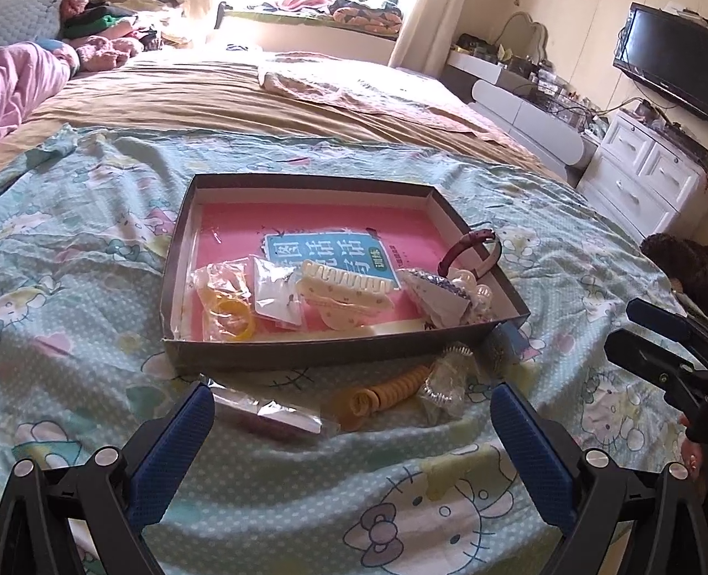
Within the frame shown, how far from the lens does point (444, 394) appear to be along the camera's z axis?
228 millimetres

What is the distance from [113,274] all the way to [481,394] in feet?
1.090

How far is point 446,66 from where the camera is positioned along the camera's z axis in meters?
2.378

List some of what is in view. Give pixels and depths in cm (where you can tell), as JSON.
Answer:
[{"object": "orange spiral hair tie", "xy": [387, 397]}, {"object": "flat packet", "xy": [268, 412], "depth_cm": 18.4}, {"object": "tan blanket", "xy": [241, 102], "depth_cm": 66.9}, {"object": "wall TV", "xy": [677, 63]}, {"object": "shallow grey cardboard tray", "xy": [351, 349], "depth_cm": 23.2}, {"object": "maroon-strapped watch", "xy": [473, 249]}]

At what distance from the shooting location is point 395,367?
260 mm

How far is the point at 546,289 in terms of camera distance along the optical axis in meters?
0.386

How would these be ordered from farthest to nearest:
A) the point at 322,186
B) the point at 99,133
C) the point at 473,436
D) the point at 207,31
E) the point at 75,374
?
the point at 207,31 > the point at 99,133 > the point at 322,186 > the point at 473,436 > the point at 75,374

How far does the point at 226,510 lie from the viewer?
150mm

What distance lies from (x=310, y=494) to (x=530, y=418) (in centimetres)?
14.1

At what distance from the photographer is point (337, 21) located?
215.5cm

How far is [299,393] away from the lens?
0.226 m

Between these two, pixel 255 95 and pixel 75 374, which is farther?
pixel 255 95

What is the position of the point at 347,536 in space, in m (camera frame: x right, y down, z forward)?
(-0.003, 0.139, 0.154)

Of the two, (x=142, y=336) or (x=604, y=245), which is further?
(x=604, y=245)

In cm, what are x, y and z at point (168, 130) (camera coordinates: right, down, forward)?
(-32.1, -27.5, 48.5)

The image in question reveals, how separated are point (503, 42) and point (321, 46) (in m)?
1.562

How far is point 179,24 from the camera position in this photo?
153.0cm

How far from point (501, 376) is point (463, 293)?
0.082 meters
